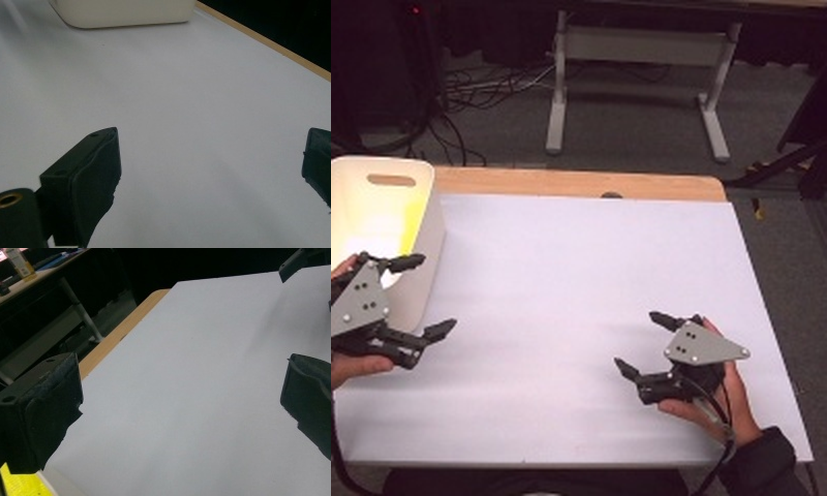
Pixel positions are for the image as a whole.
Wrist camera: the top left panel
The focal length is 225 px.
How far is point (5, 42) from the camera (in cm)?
27.9
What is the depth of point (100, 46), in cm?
32.2
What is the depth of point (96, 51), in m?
0.31
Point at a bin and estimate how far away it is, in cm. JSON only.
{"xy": [123, 11], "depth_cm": 35.8}
